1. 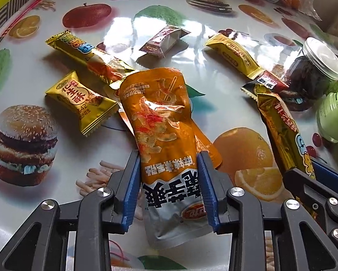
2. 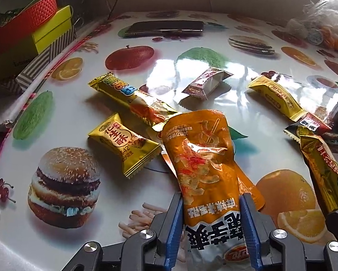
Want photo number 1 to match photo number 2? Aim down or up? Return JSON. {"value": "up"}
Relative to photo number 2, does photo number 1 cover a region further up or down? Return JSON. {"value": "down"}
